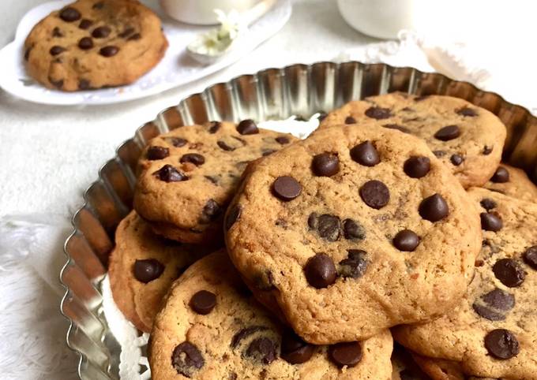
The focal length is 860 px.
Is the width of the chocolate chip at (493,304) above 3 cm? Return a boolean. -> false
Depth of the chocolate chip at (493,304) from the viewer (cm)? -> 25.5 cm.
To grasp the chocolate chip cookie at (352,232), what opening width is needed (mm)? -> roughly 75 mm
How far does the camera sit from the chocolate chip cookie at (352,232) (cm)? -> 25.2 cm or so.
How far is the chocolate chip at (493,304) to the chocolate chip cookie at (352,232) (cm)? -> Around 4.8 cm, point to point.
